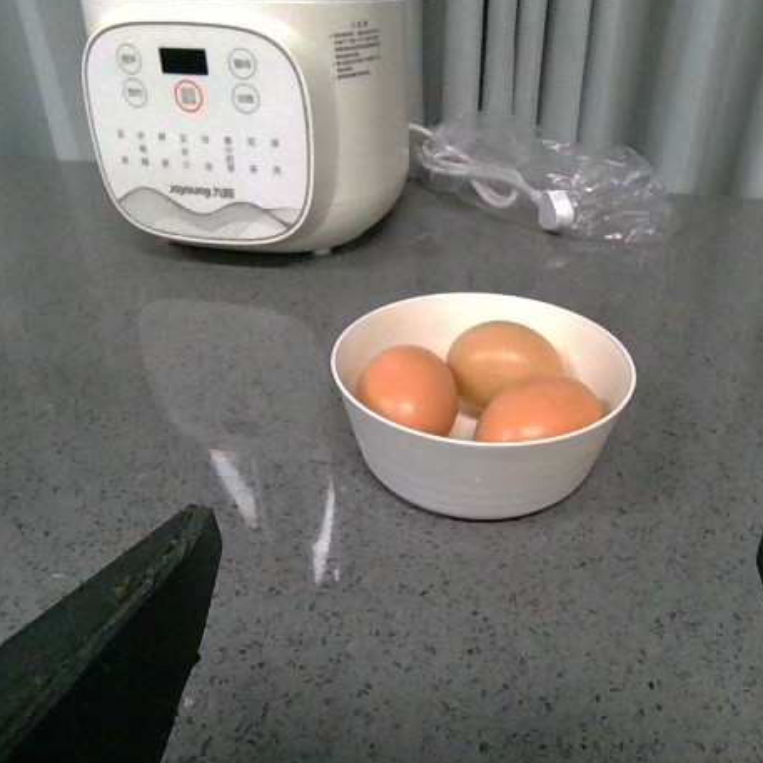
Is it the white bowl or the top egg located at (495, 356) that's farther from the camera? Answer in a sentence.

It's the top egg.

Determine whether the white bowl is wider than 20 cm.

no

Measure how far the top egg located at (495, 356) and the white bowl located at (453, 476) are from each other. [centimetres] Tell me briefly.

Just about 6.9 cm.

